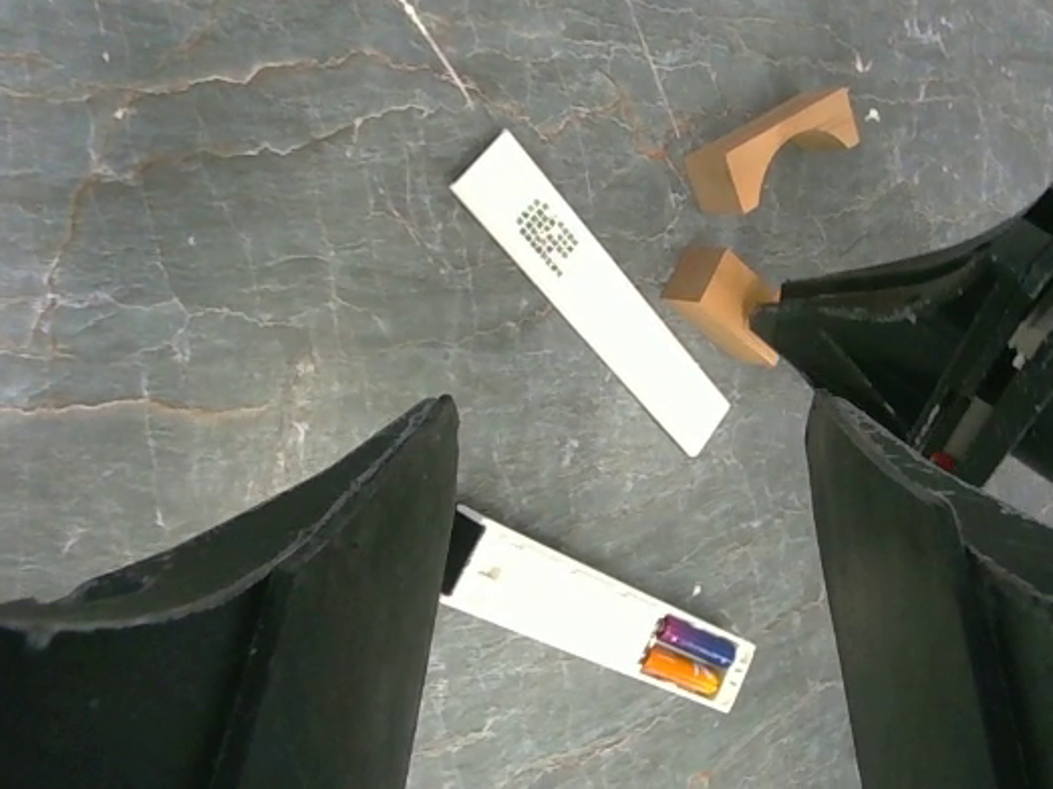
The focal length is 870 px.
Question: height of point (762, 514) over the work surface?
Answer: 0 millimetres.

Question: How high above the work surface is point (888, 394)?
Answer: 91 millimetres.

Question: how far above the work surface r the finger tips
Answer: 150 millimetres.

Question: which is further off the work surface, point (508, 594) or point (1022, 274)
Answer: Point (1022, 274).

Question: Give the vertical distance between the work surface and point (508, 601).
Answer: 23 millimetres.

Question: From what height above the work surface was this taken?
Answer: 267 millimetres.

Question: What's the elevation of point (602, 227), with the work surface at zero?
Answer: 0 millimetres.

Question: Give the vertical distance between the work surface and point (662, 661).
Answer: 22 millimetres.

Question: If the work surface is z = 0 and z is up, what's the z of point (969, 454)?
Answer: 127 millimetres.

